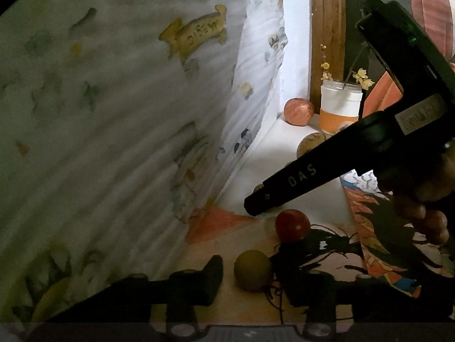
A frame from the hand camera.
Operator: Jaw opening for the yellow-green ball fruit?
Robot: 2.5 centimeters
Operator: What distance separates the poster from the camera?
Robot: 20.3 centimeters
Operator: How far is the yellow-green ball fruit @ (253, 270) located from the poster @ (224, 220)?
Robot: 6.9 centimeters
